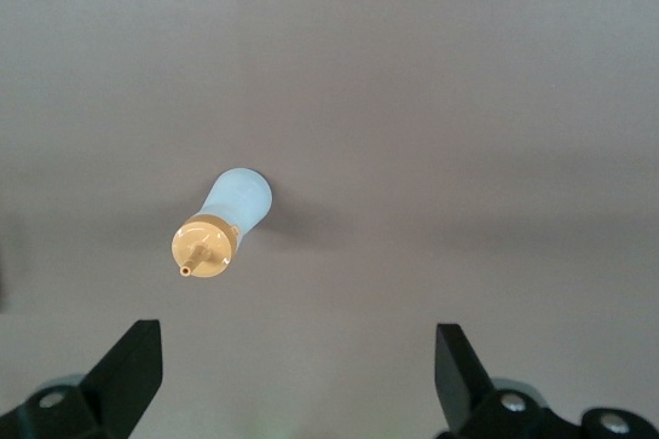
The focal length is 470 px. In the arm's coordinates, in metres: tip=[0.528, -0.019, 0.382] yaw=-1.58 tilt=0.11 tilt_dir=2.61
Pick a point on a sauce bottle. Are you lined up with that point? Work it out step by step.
Sauce bottle: pixel (224, 220)
Spot straight below the gripper: (338, 144)
Gap right in the picture ≈ -0.098 m
Gap up in the picture ≈ -0.043 m
Picture right, in the arm's axes = (cos(yaw), sin(yaw)) = (cos(-1.58), sin(-1.58)) = (-0.009, -1.000)
Picture up, in the arm's axes = (-sin(yaw), cos(yaw)) = (1.000, -0.009)
Move = gap right × picture right + gap up × picture up = -0.098 × (-0.009, -1.000) + (-0.043) × (1.000, -0.009) = (-0.042, 0.098) m
New position = tip + move = (0.528, -0.019) + (-0.042, 0.098) = (0.486, 0.079) m
Length of the move = √((-0.042)² + 0.098²) = 0.107 m
Lined up (within 0.02 m)? 0.107 ≥ 0.02, so no
